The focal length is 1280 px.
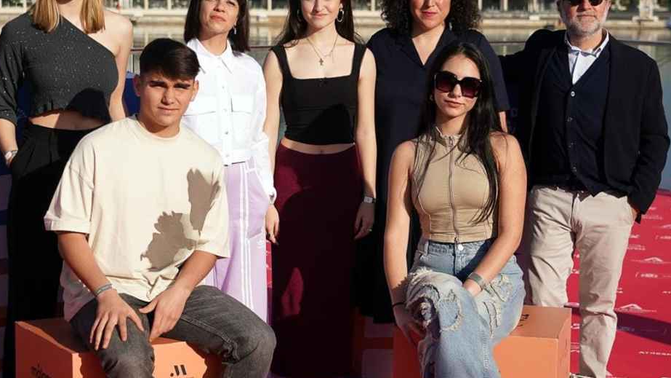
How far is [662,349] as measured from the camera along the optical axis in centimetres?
477

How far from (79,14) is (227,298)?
89 centimetres

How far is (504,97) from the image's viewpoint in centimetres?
367

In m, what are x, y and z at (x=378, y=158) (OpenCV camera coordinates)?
(0.13, -0.09, 3.76)

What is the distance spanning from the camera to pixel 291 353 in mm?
3707

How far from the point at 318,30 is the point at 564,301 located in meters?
1.06

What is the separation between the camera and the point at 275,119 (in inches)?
144

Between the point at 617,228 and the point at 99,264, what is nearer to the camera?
the point at 99,264

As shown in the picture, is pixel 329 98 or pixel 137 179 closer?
pixel 137 179

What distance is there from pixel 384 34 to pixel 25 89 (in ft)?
3.48

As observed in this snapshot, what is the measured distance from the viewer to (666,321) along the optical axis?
5267 mm

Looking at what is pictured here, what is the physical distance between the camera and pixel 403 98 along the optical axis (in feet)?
12.1

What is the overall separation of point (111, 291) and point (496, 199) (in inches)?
38.7

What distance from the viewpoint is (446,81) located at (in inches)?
125

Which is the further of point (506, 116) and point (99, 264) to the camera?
point (506, 116)

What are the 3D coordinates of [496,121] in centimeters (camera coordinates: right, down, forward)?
(42, -17, 332)

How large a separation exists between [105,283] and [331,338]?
37.5 inches

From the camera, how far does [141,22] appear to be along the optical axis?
64.2m

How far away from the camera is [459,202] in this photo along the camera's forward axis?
3192 mm

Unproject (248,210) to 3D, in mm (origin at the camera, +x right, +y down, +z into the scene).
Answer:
(-242, 61, 3569)

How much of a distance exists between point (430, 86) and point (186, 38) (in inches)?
30.0
